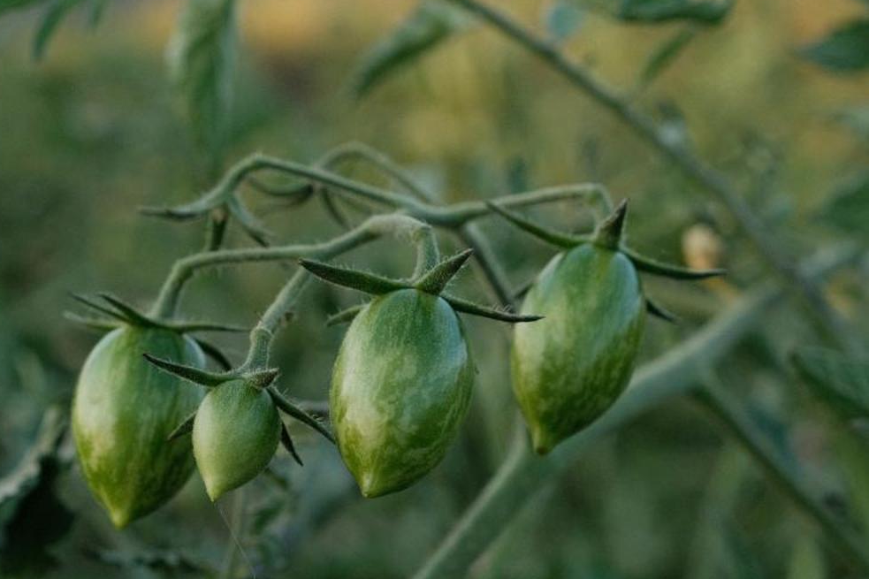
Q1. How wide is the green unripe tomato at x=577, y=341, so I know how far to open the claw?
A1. Approximately 0.021 metres.

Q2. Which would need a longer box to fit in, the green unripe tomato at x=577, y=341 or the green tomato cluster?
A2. It'd be the green tomato cluster.

